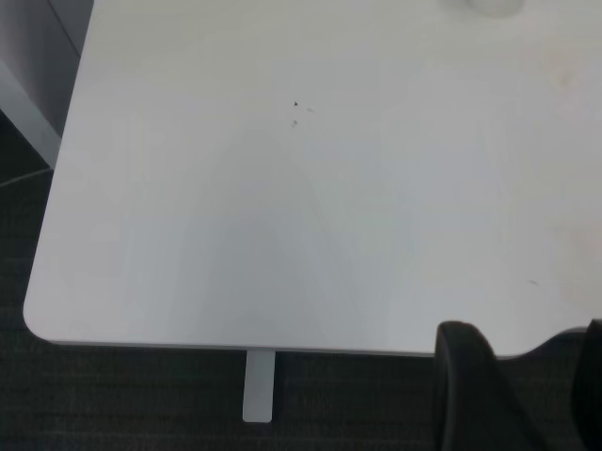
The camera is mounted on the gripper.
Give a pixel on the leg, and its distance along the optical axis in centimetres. (x=259, y=385), 129.0 centimeters
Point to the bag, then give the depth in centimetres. no bag in this image
